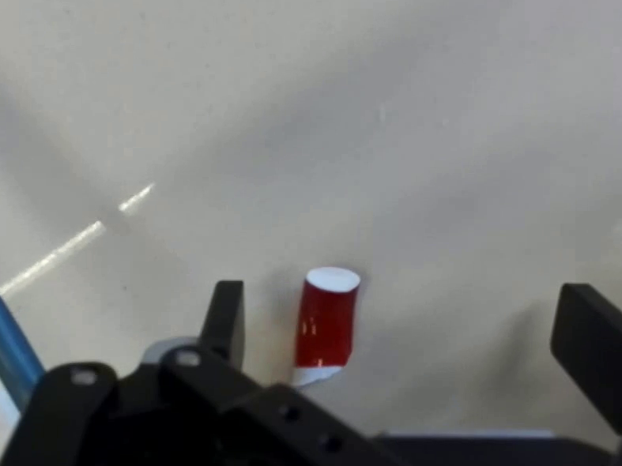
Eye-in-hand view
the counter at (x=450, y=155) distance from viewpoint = 0.170 m
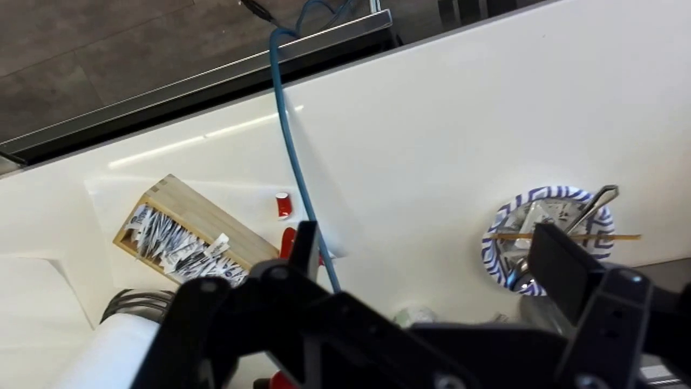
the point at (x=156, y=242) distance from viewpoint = 0.471 m
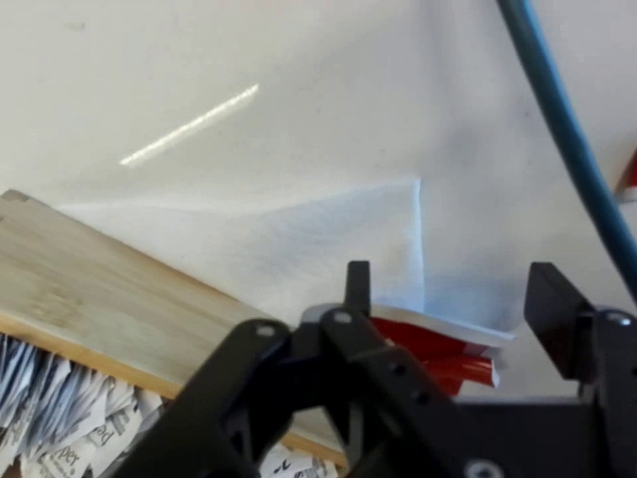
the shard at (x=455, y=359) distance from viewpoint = 0.240 m
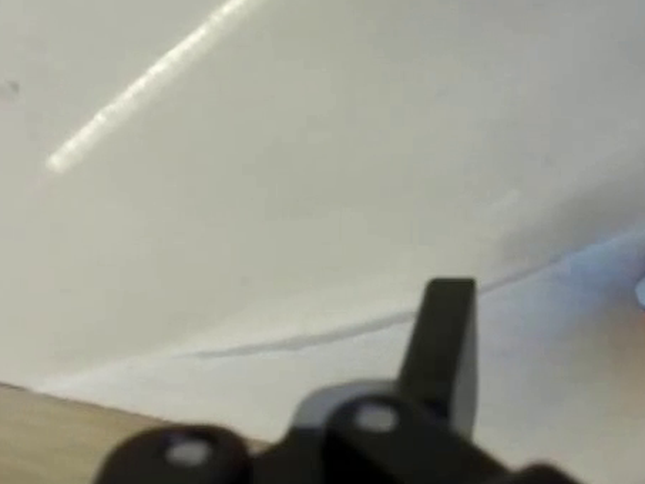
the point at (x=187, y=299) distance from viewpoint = 0.205 m
